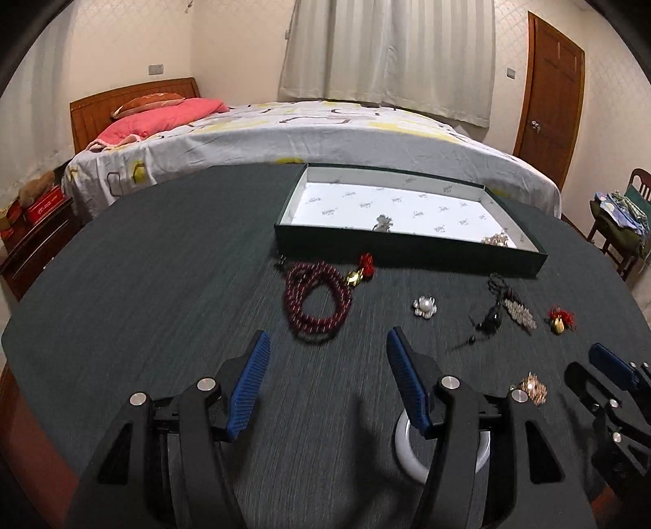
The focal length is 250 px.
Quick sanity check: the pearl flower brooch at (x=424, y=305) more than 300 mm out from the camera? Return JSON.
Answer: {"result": false}
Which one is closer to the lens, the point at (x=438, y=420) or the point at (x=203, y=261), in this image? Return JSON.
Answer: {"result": "point at (x=438, y=420)"}
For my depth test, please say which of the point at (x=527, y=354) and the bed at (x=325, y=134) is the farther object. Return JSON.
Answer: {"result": "bed at (x=325, y=134)"}
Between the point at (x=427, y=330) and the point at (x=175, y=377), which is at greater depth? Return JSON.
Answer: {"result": "point at (x=427, y=330)"}
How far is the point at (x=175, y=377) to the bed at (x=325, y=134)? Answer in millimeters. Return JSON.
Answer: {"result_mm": 589}
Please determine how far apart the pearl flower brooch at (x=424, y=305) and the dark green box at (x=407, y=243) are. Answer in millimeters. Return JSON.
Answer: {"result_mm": 64}
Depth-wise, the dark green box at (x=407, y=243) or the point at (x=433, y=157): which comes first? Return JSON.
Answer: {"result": "dark green box at (x=407, y=243)"}
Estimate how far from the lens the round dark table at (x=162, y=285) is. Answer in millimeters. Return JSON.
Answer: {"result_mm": 212}
